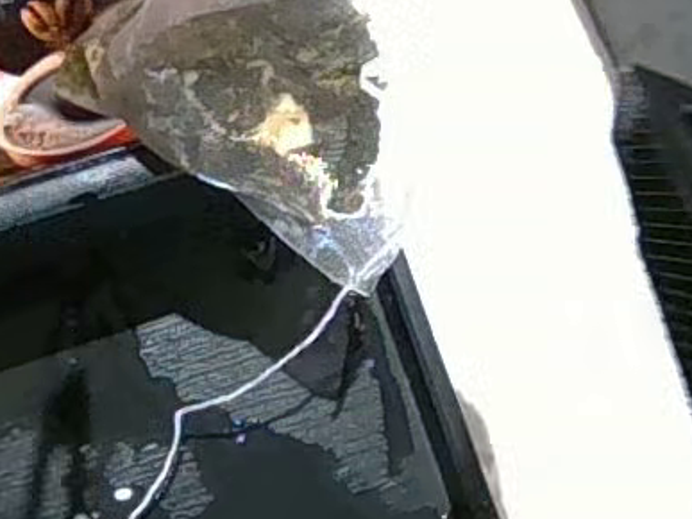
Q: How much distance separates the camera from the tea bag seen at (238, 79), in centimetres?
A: 14.0 cm
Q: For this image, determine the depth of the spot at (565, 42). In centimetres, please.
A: 24.9 cm
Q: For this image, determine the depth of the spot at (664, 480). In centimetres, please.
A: 25.3 cm
